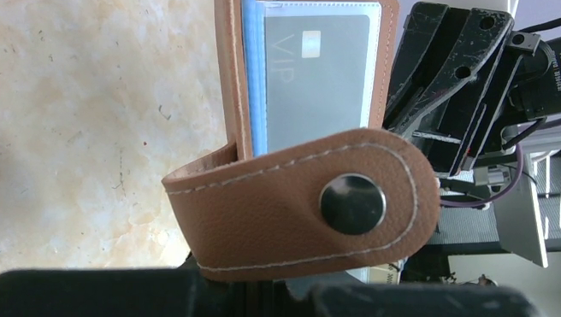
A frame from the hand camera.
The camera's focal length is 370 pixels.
Query: Where in the image do you see the snap strap, and how far from the camera (in cm)?
Result: 304,206, 6 centimetres
Query: Where in the image can you see a grey card marked VIP?
Result: 317,79
